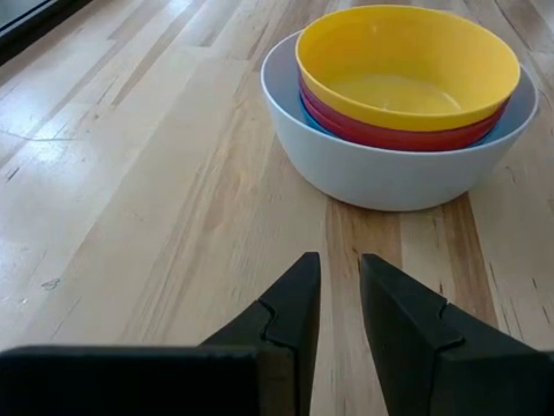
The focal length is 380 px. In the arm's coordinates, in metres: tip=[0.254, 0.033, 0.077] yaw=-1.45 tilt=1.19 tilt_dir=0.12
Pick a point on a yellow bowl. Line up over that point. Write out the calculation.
Yellow bowl: at (407, 69)
Where the gripper would land: (332, 386)
Offset right in the image ≈ 0.057 m
Offset up in the image ≈ 0.188 m
Image right, in the arm's axes = (cos(yaw), sin(yaw)) = (cos(-1.45), sin(-1.45)) = (0.121, -0.993)
Image up, in the arm's axes = (-sin(yaw), cos(yaw)) = (0.993, 0.121)
Move = offset right × image right + offset up × image up = 0.057 × (0.121, -0.993) + 0.188 × (0.993, 0.121) = (0.194, -0.034) m
Target = tip + move = (0.254, 0.033) + (0.194, -0.034) = (0.448, -0.001) m
Length of the move = √(0.194² + (-0.034)²) = 0.197 m
Already lined up (within 0.02 m)? 0.197 ≥ 0.02, so no
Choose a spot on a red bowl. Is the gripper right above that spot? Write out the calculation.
Red bowl: at (398, 134)
Where the gripper would land: (332, 386)
Offset right in the image ≈ 0.032 m
Offset up in the image ≈ 0.086 m
Image right, in the arm's axes = (cos(yaw), sin(yaw)) = (cos(-1.45), sin(-1.45)) = (0.121, -0.993)
Image up, in the arm's axes = (-sin(yaw), cos(yaw)) = (0.993, 0.121)
Move = offset right × image right + offset up × image up = 0.032 × (0.121, -0.993) + 0.086 × (0.993, 0.121) = (0.089, -0.021) m
Target = tip + move = (0.254, 0.033) + (0.089, -0.021) = (0.343, 0.012) m
Length of the move = √(0.089² + (-0.021)²) = 0.091 m
Lined up (within 0.02 m)? 0.091 ≥ 0.02, so no
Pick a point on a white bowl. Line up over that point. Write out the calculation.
White bowl: at (398, 173)
Where the gripper would land: (332, 386)
Offset right in the image ≈ 0.033 m
Offset up in the image ≈ 0.080 m
Image right, in the arm's axes = (cos(yaw), sin(yaw)) = (cos(-1.45), sin(-1.45)) = (0.121, -0.993)
Image up, in the arm's axes = (-sin(yaw), cos(yaw)) = (0.993, 0.121)
Move = offset right × image right + offset up × image up = 0.033 × (0.121, -0.993) + 0.080 × (0.993, 0.121) = (0.083, -0.023) m
Target = tip + move = (0.254, 0.033) + (0.083, -0.023) = (0.337, 0.010) m
Length of the move = √(0.083² + (-0.023)²) = 0.086 m
Already lined up (within 0.02 m)? 0.086 ≥ 0.02, so no
